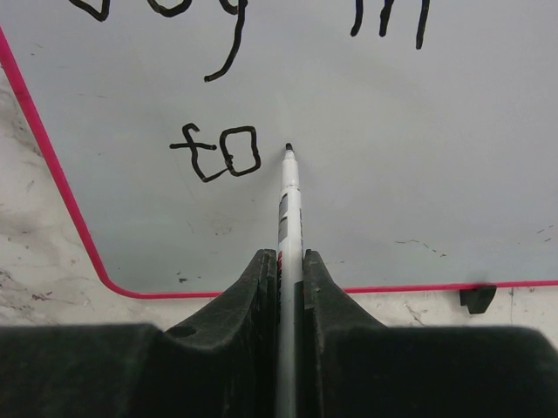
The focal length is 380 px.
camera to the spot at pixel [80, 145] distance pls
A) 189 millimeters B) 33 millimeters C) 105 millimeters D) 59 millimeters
A
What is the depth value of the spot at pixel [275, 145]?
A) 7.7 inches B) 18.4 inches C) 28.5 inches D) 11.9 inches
A
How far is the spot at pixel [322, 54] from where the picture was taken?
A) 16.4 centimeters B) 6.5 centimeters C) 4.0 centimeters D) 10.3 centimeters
A
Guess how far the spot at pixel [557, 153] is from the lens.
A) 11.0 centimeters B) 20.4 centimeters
B
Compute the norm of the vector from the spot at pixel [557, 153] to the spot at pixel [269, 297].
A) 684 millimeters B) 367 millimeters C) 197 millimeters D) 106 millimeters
C
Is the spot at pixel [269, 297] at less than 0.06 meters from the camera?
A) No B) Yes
A
